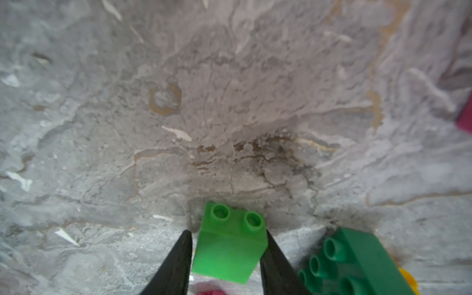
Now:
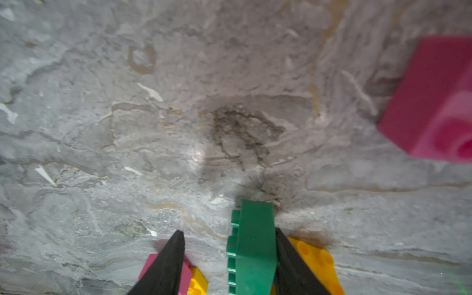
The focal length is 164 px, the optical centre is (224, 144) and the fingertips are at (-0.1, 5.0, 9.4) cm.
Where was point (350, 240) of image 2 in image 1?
[424, 252]
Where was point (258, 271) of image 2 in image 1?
out of view
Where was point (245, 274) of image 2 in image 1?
out of view
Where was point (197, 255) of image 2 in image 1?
[240, 293]
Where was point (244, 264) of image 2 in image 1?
out of view
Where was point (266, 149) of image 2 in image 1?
[317, 171]
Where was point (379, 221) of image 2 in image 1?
[461, 227]
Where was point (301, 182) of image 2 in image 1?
[361, 200]
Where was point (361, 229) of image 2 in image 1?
[437, 239]
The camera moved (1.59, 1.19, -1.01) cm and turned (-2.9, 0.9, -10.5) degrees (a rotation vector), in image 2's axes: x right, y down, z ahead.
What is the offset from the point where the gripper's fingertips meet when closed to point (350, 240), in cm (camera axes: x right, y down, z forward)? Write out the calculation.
In image 1: (424, 252)
Lens distortion: small
With the camera's turn undone = (424, 252) rotated by (2.9, -0.9, 10.5) degrees = (390, 271)
Shift in x = 390 - 350 = 40 px
Pixels from centre = 390 - 224 = 166 px
Depth = (focal length · move right - pixels from centre · move ahead) / shift = (164 · 1.59 - 166 · (-1.01)) / 40 = (260.76 - (-167.66)) / 40 = 428.42 / 40 = 10.7 cm
Right of the camera ≈ 8.2 cm
Down from the camera ≈ 5.9 cm
From the fingertips = (right, down, depth) - fingertips = (8.2, 5.9, 10.7) - (-0.1, 5.0, 9.4) = (8.3, 0.9, 1.3) cm
Would the fingertips close on that exact spot? no
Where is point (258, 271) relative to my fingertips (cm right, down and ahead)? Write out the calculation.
In image 1: out of view, so can't triangulate
Depth ≈ 8.0 cm
Right of the camera ≈ 1.7 cm
Down from the camera ≈ 5.8 cm
From the fingertips = (right, down, depth) - fingertips = (1.7, 5.8, 8.0) - (-0.1, 5.0, 9.4) = (1.8, 0.8, -1.4) cm
Would the fingertips close on that exact spot? yes
